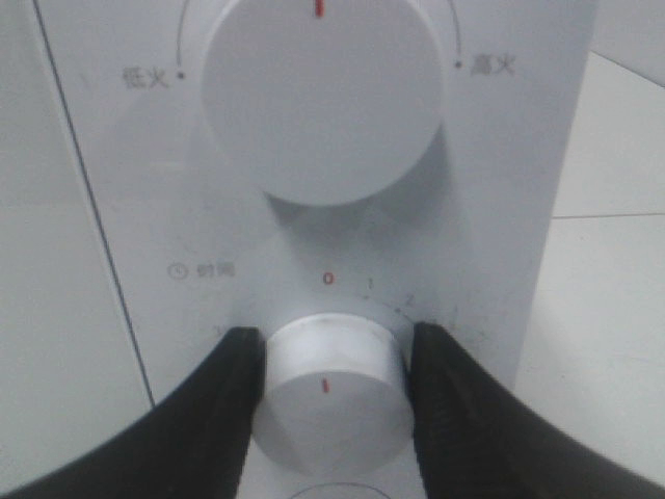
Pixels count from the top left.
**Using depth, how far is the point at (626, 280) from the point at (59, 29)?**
Roughly 0.344 meters in a straight line.

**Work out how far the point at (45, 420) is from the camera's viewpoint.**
It's about 0.133 meters away.

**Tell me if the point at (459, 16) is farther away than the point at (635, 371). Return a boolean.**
False

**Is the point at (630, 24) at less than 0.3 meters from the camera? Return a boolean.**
False

